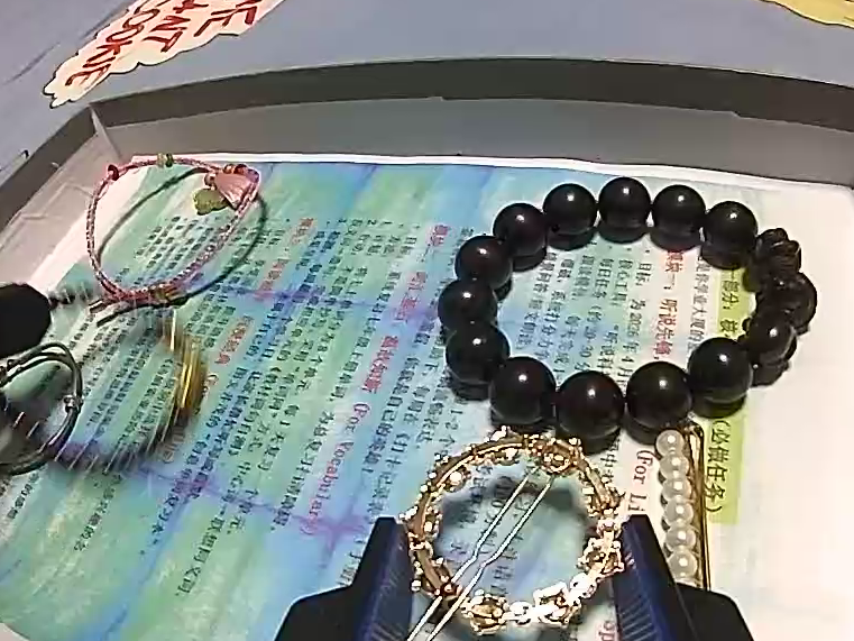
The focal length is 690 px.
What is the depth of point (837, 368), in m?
0.15
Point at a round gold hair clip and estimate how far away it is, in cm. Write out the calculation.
Pixel: (549, 458)
Endpoints: (510, 628), (516, 432)
Size in the image = sqrt((516 - 510)^2 + (628 - 432)^2) = 196 px
True size: about 3.9 cm
Distance = focal length * true size / size in the image = 690 * 3.9 / 196 = 13.7 cm
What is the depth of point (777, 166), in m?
0.18
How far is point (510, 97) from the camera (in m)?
0.20
